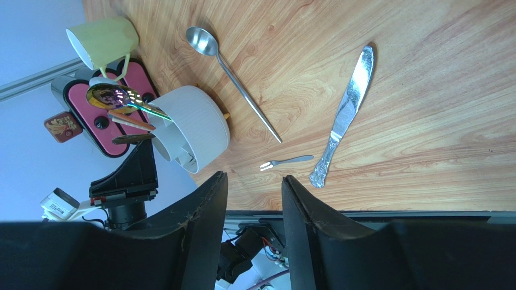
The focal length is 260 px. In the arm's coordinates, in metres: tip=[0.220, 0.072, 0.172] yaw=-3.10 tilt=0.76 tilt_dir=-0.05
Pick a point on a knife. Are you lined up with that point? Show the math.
Knife: at (348, 115)
Where the gripper would land if it went straight down: (381, 65)
Error right in the image ≈ -0.014 m
Error up in the image ≈ -0.063 m
Image right, in the arm's axes = (cos(yaw), sin(yaw)) = (cos(-3.10), sin(-3.10)) = (-0.999, -0.042)
Image up, in the arm's axes = (-sin(yaw), cos(yaw)) = (0.042, -0.999)
Move = error right · image right + error up · image up = -0.014 · (-0.999, -0.042) + (-0.063) · (0.042, -0.999) = (0.011, 0.064) m
Goal = tip + move = (0.220, 0.072) + (0.011, 0.064) = (0.231, 0.136) m
Length of the move = √(0.011² + 0.064²) = 0.065 m
Lined up (within 0.02 m)? 0.065 ≥ 0.02, so no
